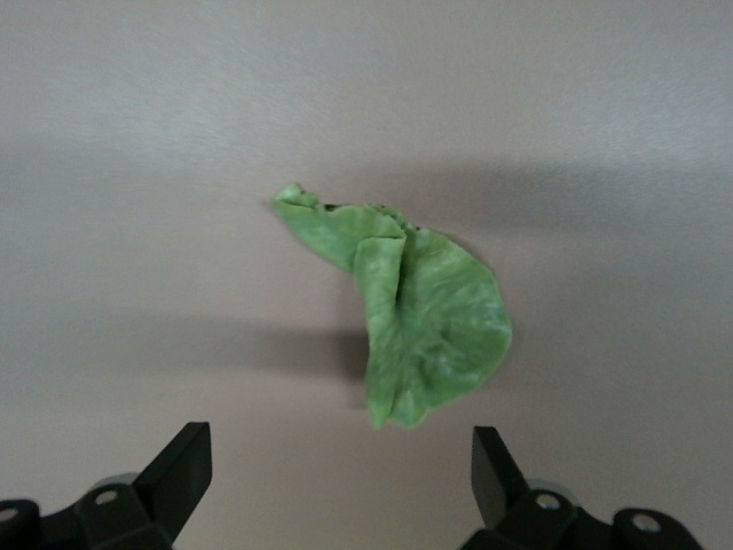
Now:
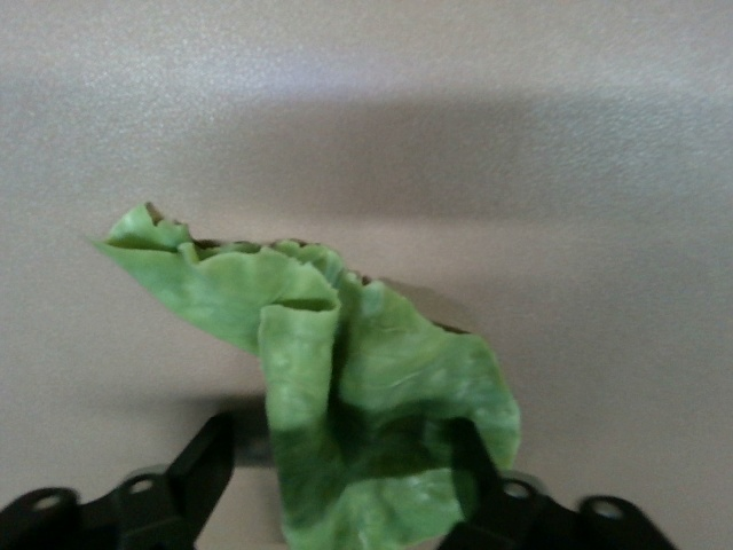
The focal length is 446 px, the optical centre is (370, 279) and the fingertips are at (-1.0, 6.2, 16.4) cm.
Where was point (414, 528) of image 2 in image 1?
[441, 392]
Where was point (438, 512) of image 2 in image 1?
[457, 382]
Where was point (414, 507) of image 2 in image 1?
[442, 377]
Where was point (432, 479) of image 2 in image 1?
[454, 359]
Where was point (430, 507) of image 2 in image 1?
[452, 378]
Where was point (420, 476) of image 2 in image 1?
[447, 356]
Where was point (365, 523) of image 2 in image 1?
[412, 386]
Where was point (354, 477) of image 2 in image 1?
[408, 352]
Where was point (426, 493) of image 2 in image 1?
[451, 368]
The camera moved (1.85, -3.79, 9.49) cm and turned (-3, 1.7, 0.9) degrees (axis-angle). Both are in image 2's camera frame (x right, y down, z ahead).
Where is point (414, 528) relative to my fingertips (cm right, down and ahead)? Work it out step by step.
Same point in image 1: (441, 392)
Lens distortion: small
Without the rotation = (441, 392) rotated by (3, -1.7, -0.9) degrees = (428, 366)
Parallax in y = 366 - 528 = -162 px
Pixels from centre = 366 - 279 = 87 px
Depth = (focal length * move down - pixels from centre * move ahead) / parallax = (446 * (-3.79) - 87 * 9.49) / (-162) = (-1690.34 - 825.63) / (-162) = -2515.97 / (-162) = 15.5 cm
Right of the camera = (x - centre x) * depth / focal length = (414 - 370) * 15.5 / 446 = 1.5 cm
Down from the camera = (y - centre y) * depth / focal length = (528 - 279) * 15.5 / 446 = 8.7 cm
Offset = (right, down, depth) - fingertips = (1.5, 8.7, 15.5) - (-1.0, 6.2, 16.4) = (2.5, 2.5, -0.9) cm
Would the fingertips close on that exact spot? no
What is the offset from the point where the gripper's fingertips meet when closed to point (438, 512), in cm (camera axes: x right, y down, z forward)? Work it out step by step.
Same point in image 1: (457, 382)
Lens distortion: small
Without the rotation = (457, 382) rotated by (3, -1.7, -0.9) degrees = (444, 356)
Parallax in y = 356 - 512 = -156 px
Pixels from centre = 356 - 279 = 77 px
Depth = (focal length * move down - pixels from centre * move ahead) / parallax = (446 * (-3.79) - 77 * 9.49) / (-156) = (-1690.34 - 730.73) / (-156) = -2421.07 / (-156) = 15.5 cm
Right of the camera = (x - centre x) * depth / focal length = (438 - 370) * 15.5 / 446 = 2.4 cm
Down from the camera = (y - centre y) * depth / focal length = (512 - 279) * 15.5 / 446 = 8.1 cm
Offset = (right, down, depth) - fingertips = (2.4, 8.1, 15.5) - (-1.0, 6.2, 16.4) = (3.4, 1.9, -0.9) cm
Would the fingertips close on that exact spot? no
